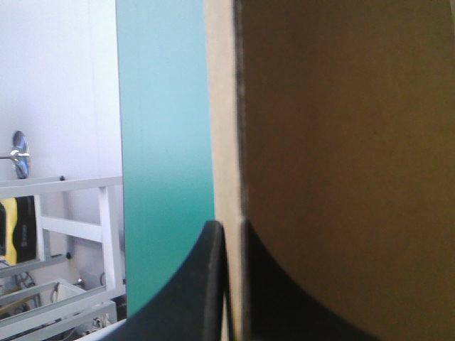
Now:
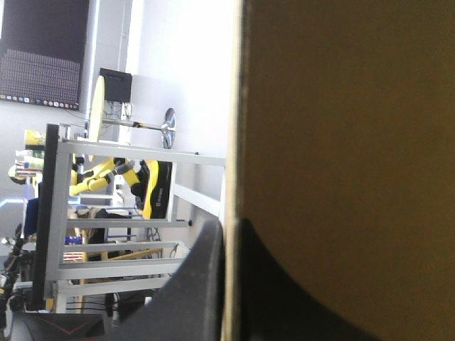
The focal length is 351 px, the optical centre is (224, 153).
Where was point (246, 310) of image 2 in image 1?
on the gripper
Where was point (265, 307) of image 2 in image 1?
on the gripper
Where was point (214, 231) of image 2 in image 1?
on the gripper
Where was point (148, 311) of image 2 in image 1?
on the gripper
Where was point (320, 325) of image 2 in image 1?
on the gripper
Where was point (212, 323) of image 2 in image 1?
on the gripper
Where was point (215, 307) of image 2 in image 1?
on the gripper
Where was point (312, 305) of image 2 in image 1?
on the gripper
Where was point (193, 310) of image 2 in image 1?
on the gripper
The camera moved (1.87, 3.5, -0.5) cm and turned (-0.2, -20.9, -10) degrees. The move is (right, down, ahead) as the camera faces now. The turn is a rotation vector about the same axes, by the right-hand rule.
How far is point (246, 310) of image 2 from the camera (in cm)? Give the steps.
In image 1: it moves with the camera, so can't triangulate
Estimated depth ≈ 6.9 cm
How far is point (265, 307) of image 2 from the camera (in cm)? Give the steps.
In image 1: it moves with the camera, so can't triangulate
Estimated depth ≈ 6.8 cm
